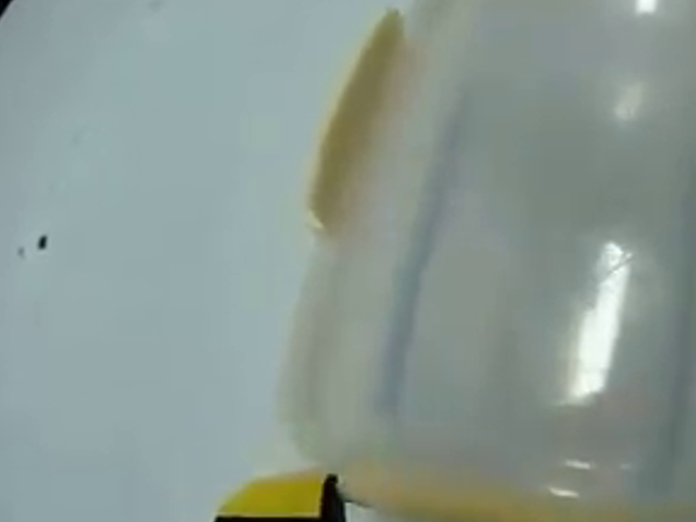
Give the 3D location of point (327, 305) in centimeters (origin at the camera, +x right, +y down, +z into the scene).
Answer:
(-0.9, 1.8, 20.6)

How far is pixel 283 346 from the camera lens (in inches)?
8.28

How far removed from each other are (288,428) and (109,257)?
0.510ft

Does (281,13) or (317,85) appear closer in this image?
(317,85)

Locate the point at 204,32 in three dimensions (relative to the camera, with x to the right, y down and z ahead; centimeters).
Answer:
(-10.9, -14.8, 32.0)

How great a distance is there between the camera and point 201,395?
0.221 meters

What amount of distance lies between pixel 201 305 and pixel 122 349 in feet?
0.200

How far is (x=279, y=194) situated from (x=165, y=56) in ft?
0.577

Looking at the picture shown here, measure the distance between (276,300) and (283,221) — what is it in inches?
1.42

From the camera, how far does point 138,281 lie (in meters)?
0.261

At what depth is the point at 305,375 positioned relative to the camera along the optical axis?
0.202m

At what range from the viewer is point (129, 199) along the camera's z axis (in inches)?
11.31

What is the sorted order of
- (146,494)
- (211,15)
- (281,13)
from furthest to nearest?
(211,15) > (281,13) > (146,494)

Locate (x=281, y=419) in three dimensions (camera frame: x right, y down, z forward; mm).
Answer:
(-30, 62, 200)

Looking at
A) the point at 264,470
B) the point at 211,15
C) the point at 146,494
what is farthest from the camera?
the point at 211,15

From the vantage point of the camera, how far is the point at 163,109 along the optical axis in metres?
0.305

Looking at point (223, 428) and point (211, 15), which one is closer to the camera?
point (223, 428)

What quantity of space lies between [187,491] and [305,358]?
0.088 metres

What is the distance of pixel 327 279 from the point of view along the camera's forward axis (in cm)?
21.1

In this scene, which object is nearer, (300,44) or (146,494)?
(146,494)

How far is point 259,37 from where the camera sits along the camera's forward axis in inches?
11.45

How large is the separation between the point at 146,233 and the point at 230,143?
0.222ft

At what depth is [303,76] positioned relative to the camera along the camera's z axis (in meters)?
0.261
